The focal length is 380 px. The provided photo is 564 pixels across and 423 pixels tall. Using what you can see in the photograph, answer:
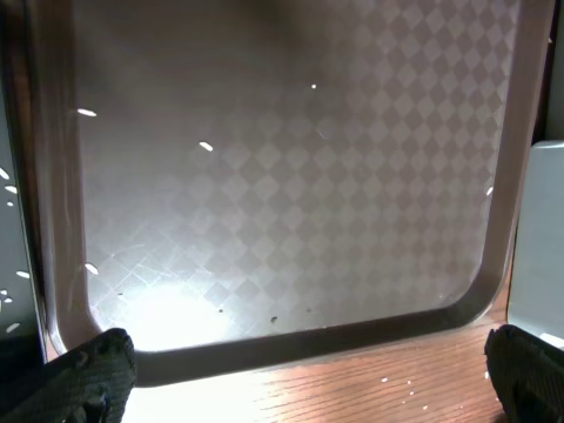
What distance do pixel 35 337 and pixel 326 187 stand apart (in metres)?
0.168

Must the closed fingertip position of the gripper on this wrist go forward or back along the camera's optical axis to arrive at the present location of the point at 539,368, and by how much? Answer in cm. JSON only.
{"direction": "back", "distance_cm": 2.5}

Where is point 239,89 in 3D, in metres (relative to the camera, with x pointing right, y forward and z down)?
(-0.022, 0.200, -0.063)

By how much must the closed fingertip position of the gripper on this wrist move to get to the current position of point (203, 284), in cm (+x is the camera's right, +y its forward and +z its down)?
(-4.9, 12.1, 0.7)

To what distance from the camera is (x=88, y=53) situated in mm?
175

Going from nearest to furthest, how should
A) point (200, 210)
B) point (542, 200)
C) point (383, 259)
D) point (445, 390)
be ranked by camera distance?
point (200, 210), point (383, 259), point (542, 200), point (445, 390)

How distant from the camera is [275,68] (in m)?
0.204

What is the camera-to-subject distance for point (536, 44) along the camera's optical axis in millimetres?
261

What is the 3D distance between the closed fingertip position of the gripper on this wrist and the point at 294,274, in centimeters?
13.9

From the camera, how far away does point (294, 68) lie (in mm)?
208

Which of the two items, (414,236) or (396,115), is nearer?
(396,115)

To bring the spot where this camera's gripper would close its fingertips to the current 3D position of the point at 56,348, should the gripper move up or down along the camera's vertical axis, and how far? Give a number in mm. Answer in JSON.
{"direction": "down", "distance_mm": 31}

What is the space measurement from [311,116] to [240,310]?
12.0 cm

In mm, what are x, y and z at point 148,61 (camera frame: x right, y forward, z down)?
(-62, 183, -70)

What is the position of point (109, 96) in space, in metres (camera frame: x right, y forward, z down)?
(-0.079, 0.181, -0.053)

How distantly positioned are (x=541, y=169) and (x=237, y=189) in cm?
24.0

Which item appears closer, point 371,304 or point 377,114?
point 377,114

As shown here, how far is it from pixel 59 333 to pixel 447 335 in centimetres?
24.6

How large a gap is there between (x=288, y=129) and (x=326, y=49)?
0.162 ft

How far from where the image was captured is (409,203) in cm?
25.4

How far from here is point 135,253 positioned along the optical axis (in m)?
0.200

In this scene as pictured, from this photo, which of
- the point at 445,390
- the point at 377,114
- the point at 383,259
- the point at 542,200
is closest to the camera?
the point at 377,114

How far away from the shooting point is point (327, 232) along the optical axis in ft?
0.774

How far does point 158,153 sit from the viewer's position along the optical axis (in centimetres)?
19.3

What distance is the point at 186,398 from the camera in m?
0.229

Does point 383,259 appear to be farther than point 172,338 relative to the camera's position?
Yes

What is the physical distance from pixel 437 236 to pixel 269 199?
13.2 cm
